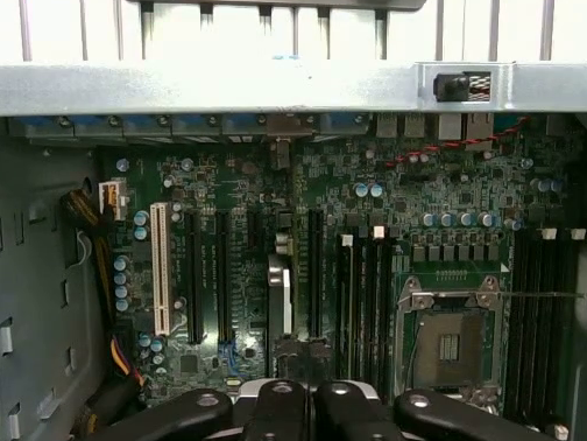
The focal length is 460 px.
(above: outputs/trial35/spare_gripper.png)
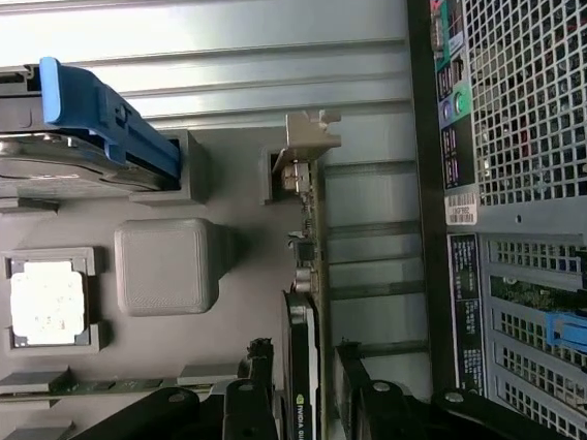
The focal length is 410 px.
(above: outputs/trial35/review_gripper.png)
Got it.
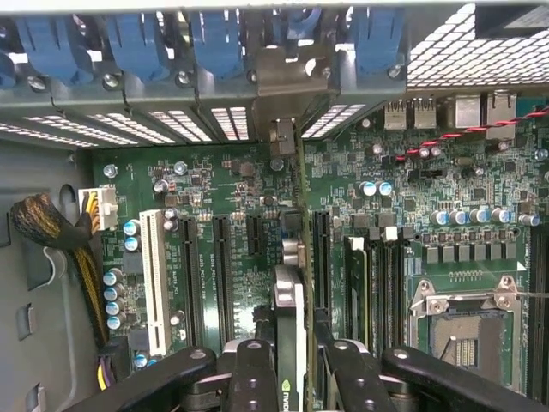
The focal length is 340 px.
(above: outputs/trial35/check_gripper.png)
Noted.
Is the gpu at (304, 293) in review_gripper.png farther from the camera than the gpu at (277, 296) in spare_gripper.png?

no

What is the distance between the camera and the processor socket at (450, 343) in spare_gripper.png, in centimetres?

32.7 cm

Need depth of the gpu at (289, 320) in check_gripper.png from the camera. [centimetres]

13.2 cm

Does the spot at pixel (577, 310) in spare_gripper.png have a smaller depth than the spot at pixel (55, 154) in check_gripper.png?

no

